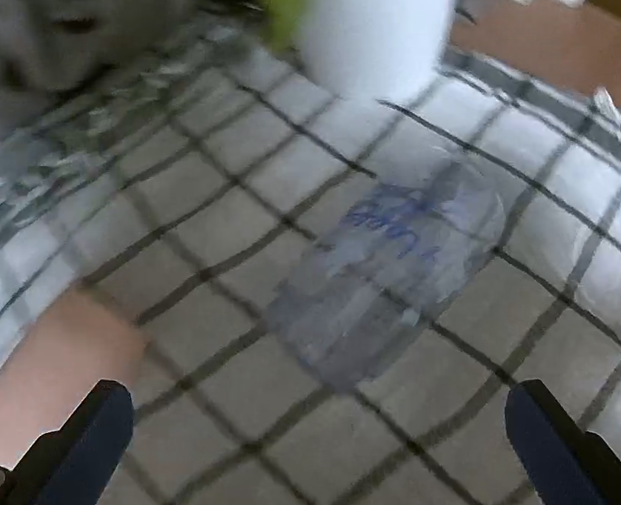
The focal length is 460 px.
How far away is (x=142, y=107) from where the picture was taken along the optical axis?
354 mm

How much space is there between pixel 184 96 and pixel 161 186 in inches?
3.78

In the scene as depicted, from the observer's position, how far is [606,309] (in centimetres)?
21.3

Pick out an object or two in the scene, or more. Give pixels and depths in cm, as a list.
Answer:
- checked cloth [584, 285]: 22.3 cm

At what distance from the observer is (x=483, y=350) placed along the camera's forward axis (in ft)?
0.714

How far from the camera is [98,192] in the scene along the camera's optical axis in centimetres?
31.7

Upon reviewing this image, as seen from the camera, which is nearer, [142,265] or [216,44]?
[142,265]

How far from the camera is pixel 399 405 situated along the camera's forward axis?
21.2cm

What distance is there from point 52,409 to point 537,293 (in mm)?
258

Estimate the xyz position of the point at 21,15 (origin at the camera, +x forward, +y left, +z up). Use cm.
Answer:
(25.4, 21.5, 17.6)

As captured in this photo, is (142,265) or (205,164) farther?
(205,164)

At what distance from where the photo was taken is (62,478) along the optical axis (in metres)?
0.070

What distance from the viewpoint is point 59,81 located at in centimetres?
32.4

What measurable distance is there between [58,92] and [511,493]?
1.400ft

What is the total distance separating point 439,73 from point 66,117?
11.98 inches

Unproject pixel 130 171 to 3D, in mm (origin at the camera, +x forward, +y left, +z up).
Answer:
(323, 137, 61)

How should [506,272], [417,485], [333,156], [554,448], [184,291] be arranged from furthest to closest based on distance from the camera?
[333,156] > [184,291] > [506,272] > [417,485] > [554,448]

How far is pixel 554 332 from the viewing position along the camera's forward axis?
21.4 centimetres
